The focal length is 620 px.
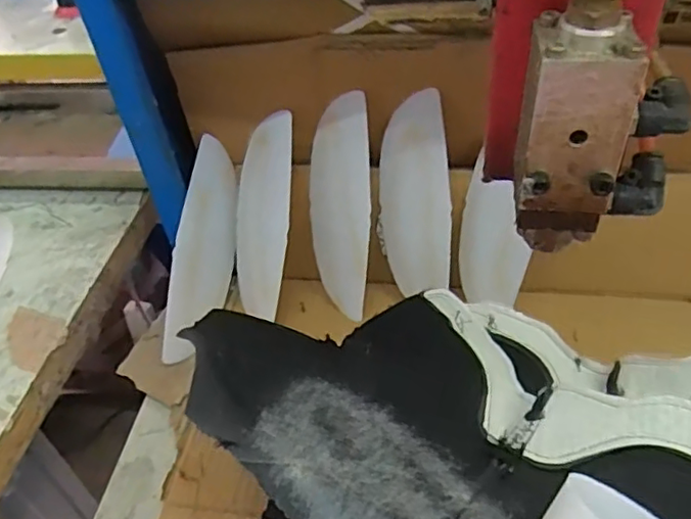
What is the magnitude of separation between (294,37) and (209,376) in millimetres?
308

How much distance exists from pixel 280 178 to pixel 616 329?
35.1 centimetres

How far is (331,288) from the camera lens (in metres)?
0.64

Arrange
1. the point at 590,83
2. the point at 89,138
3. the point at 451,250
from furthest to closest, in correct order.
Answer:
the point at 89,138 > the point at 451,250 > the point at 590,83

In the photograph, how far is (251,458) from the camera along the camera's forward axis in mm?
328

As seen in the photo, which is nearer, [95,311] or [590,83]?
[590,83]

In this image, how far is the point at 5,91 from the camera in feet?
3.00

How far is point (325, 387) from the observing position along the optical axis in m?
0.37

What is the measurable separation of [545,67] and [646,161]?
7.9 centimetres

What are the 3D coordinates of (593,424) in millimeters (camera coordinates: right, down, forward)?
(137, 91, 344)

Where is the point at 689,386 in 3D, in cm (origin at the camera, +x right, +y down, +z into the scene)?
(21.3, 7.9, 38.4)

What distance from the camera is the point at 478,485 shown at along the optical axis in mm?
335

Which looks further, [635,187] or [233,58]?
[233,58]

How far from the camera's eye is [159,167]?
1.877ft

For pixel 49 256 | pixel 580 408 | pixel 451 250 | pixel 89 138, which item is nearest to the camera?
pixel 580 408

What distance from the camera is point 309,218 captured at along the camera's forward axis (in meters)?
0.64

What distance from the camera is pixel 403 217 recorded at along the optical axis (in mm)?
607

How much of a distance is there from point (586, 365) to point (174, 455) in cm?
35.3

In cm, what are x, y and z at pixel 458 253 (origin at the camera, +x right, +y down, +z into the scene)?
(11.0, -0.5, 60.5)

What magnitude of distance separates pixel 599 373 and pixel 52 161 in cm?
66.4

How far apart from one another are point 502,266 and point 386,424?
0.28m

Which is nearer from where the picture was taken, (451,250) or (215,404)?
(215,404)

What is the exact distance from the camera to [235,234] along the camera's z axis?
0.64 m
